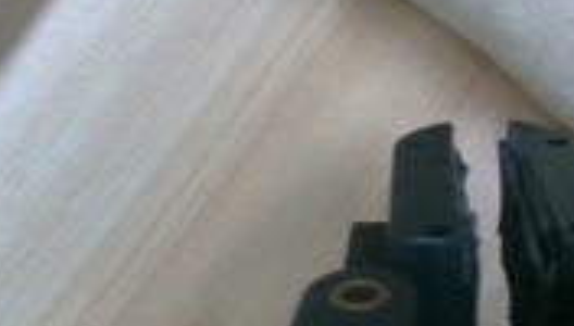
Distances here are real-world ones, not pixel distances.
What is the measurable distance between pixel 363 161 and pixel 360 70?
0.016 metres

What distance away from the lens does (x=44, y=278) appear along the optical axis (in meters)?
0.124

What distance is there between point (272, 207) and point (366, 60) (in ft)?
0.099

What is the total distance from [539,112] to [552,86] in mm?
14

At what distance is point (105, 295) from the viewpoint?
0.123m

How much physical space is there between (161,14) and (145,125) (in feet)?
0.062

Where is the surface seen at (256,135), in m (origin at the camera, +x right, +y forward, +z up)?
(-0.005, 0.124, 0.005)

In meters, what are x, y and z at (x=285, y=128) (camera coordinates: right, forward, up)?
(0.000, 0.124, 0.006)

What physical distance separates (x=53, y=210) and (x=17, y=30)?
0.030 meters

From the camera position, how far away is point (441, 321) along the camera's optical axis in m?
0.067

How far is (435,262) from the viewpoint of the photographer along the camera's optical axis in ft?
0.221

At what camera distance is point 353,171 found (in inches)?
4.83

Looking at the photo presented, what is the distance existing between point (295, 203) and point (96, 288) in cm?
3.5

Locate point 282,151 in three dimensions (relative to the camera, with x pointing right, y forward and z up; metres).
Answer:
(0.000, 0.123, 0.002)

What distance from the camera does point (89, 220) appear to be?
124mm

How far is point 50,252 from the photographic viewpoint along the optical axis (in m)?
0.124

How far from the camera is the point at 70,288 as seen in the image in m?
0.124

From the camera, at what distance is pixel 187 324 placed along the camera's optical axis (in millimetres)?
122
